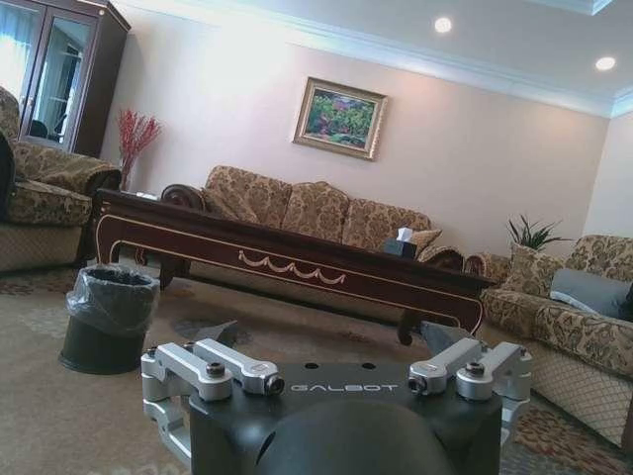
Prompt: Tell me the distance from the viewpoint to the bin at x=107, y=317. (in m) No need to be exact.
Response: The bin at x=107, y=317 sits about 1.1 m away.

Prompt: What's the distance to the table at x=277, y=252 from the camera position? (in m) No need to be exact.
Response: Maybe 1.6 m.

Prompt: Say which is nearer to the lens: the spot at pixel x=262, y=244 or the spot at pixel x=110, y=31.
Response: I'd say the spot at pixel x=262, y=244.

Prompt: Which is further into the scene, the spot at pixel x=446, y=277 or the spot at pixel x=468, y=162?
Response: the spot at pixel x=468, y=162

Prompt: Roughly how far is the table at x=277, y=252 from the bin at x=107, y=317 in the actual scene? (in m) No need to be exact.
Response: Looks like 0.7 m.

